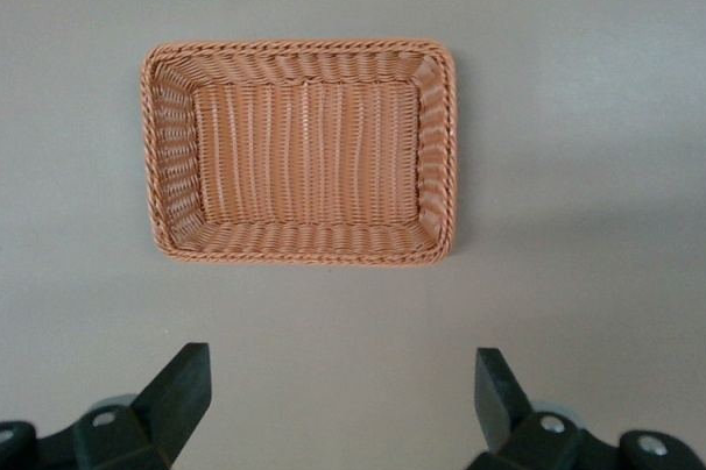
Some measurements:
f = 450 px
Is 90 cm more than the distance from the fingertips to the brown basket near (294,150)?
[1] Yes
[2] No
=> [1] Yes
